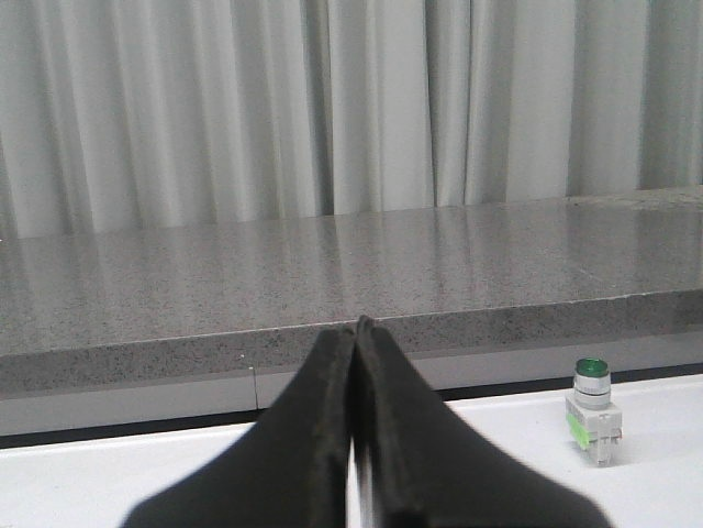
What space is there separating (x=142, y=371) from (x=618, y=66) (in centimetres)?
109.9

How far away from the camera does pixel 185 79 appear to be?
1.08m

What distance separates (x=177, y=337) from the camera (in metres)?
0.52

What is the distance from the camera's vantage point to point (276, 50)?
1.08 metres

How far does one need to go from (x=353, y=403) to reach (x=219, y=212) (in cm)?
107.5

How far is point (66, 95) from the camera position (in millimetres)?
1061

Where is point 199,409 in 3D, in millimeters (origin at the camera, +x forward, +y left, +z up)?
(542, 153, -170)

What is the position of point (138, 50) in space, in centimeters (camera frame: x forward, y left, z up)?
(104.6, 41.1, 36.4)

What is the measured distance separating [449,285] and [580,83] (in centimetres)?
75.6

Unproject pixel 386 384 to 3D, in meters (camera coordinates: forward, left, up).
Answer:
(0.092, -0.006, -0.025)

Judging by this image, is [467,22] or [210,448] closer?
[210,448]

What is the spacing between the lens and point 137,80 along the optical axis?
105.9cm

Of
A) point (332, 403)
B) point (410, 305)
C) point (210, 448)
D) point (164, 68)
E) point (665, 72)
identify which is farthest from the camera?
point (665, 72)

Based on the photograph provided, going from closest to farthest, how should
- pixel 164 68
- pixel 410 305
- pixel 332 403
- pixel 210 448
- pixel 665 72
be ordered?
1. pixel 332 403
2. pixel 210 448
3. pixel 410 305
4. pixel 164 68
5. pixel 665 72

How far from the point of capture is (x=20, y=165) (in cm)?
106.3

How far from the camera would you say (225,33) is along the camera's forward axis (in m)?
1.04

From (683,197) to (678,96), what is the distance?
275 millimetres

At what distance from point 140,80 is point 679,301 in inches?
38.44

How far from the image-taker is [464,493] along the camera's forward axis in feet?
0.20

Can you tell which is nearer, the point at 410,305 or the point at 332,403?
the point at 332,403

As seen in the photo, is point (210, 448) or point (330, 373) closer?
point (330, 373)

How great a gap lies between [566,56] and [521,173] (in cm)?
25.1

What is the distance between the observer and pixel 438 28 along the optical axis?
108.7 cm
